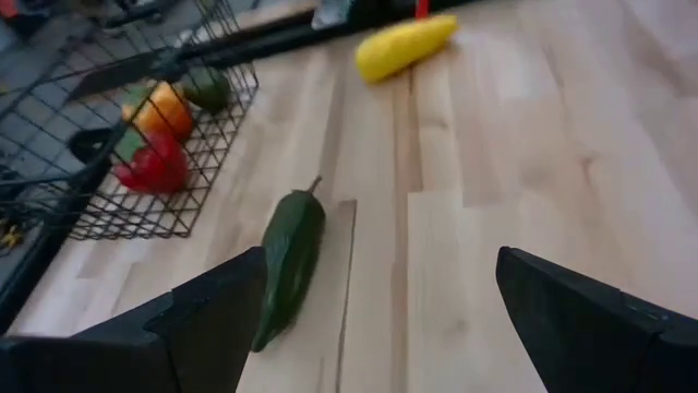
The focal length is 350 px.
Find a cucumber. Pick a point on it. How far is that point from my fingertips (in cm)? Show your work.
Where the fingertips would meet: pixel (385, 261), depth ≈ 11.0 cm
Cucumber: pixel (291, 239), depth ≈ 26.7 cm
Ahead = object depth − fingertip depth = 26.7 − 11.0 = 15.7 cm
Right of the fingertips ≈ -5.6 cm
Down from the fingertips ≈ 1.1 cm
Distance = √(ahead² + right² + down²) = √(15.7² + (-5.6)² + 1.1²) = 16.7 cm
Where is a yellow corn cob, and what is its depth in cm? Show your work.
Pixel: (408, 42)
Edge pixels: (397, 25), (415, 61)
Apparent span = √((415 − 397)² + (61 − 25)²) = 40 px
Actual span ≈ 4.3 cm
Distance = focal length × actual span / apparent span = 350 × 4.3 / 40 = 37.6 cm
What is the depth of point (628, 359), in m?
0.062
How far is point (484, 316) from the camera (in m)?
0.223
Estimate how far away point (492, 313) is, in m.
0.222
